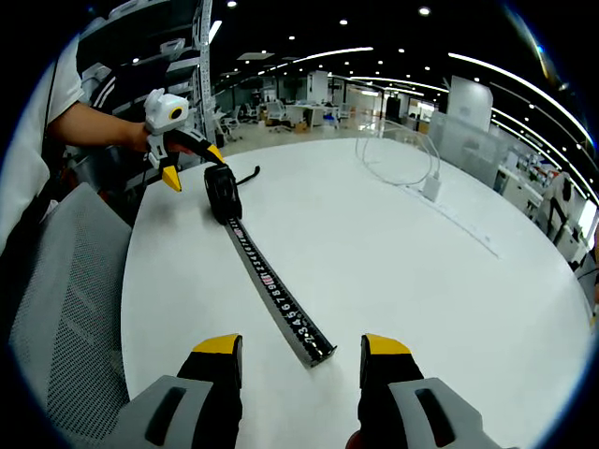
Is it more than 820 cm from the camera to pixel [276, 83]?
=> no
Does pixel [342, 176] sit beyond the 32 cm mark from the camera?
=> yes
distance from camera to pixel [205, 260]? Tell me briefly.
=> Estimated at 24.0 cm.
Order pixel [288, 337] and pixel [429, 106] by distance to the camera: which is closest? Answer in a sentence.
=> Pretty sure it's pixel [288, 337].
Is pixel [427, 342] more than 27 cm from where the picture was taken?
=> no
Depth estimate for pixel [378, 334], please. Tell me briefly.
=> Approximately 16.9 cm.
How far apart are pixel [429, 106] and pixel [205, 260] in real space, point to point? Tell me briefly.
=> 636.1 cm or so.
